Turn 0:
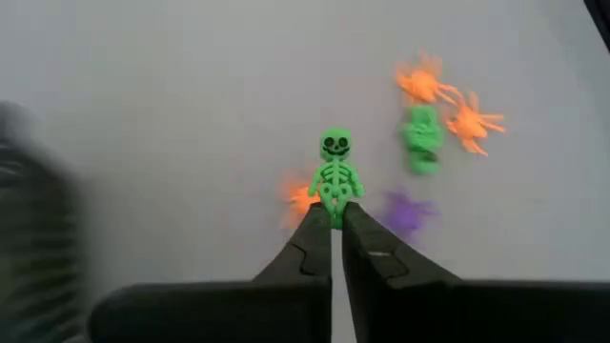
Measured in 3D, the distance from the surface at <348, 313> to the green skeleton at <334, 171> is 2.8 inches.
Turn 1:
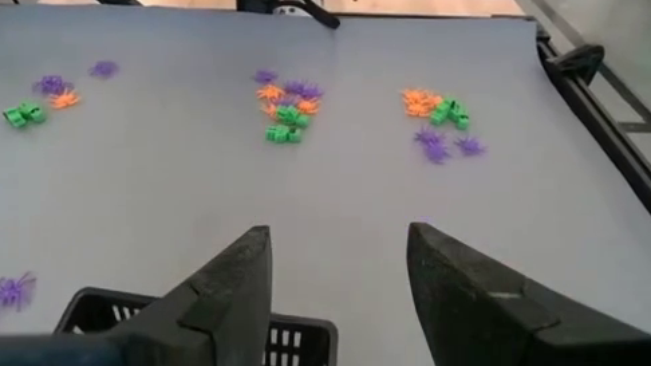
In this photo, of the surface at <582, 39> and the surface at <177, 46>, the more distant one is the surface at <582, 39>.
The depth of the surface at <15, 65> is 19.4 inches.
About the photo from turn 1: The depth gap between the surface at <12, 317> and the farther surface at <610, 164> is 6.0 inches.
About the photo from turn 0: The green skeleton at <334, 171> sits 4.6 inches from the camera.
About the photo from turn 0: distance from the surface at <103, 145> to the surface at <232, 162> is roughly 2.4 inches
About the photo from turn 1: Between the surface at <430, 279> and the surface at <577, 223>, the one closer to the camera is the surface at <430, 279>.
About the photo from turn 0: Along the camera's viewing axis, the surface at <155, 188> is 5.7 inches out.
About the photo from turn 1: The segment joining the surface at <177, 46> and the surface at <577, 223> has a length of 19.0 inches.
